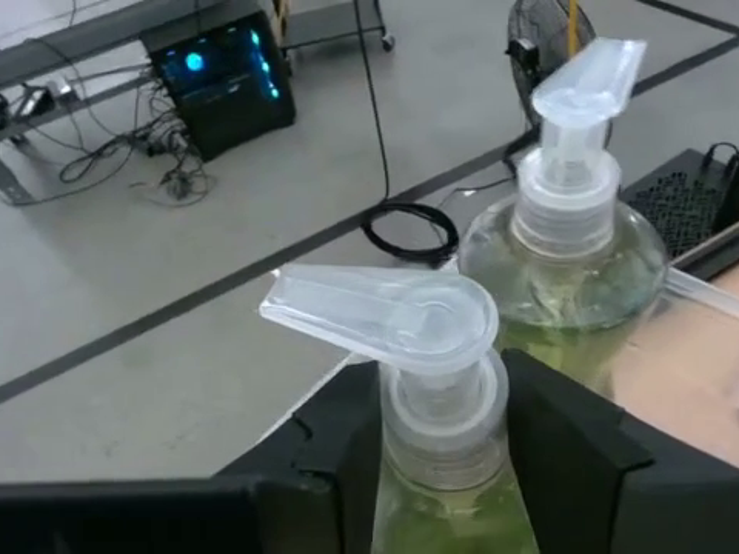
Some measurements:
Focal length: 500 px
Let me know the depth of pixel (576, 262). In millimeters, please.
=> approx. 132 mm
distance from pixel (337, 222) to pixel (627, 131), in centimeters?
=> approx. 108.3 cm
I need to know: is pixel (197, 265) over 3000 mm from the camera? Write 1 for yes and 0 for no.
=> 0
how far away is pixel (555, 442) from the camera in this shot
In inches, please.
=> approx. 2.9 in
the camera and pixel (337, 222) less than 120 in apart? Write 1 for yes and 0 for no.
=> 1
